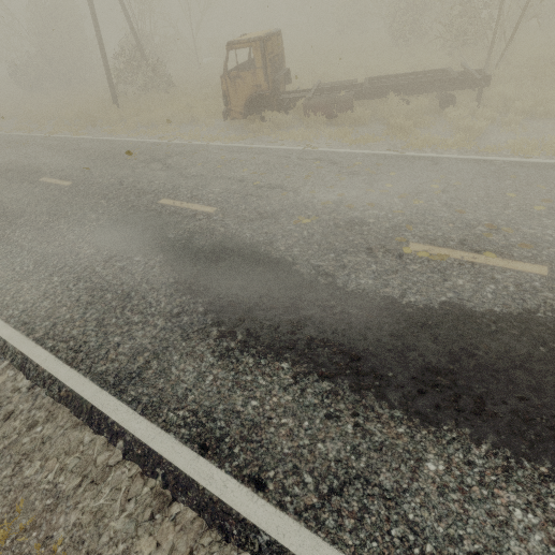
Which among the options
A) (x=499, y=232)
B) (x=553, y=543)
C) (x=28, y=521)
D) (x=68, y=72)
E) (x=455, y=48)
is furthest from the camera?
(x=68, y=72)

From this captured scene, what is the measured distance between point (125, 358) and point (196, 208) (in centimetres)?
344

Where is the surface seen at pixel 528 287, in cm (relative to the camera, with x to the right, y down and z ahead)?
(277, 9, 401)

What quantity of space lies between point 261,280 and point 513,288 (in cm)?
292

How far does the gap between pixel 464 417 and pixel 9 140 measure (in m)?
19.4

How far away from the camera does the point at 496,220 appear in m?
5.07

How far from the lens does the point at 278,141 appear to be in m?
9.91

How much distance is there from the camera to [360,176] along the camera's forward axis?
683 centimetres

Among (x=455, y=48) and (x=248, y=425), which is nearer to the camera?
(x=248, y=425)

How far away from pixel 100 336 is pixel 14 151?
1264 centimetres

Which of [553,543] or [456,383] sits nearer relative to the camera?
[553,543]

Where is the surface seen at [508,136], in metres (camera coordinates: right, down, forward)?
(5.21, -3.21, 8.00)

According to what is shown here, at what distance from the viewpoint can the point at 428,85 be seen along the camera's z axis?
10022mm

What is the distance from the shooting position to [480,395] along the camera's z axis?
316 centimetres

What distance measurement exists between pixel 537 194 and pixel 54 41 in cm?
3482

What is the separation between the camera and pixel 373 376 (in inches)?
135

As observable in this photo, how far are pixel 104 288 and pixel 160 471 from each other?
2948 mm

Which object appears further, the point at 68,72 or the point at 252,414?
the point at 68,72

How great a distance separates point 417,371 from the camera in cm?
339

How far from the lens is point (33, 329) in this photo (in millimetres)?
4590

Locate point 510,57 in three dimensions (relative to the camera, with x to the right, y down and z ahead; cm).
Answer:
(823, -785, 1238)

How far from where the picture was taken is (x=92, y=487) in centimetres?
309

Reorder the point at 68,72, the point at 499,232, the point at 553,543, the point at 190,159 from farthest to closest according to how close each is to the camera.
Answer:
the point at 68,72
the point at 190,159
the point at 499,232
the point at 553,543
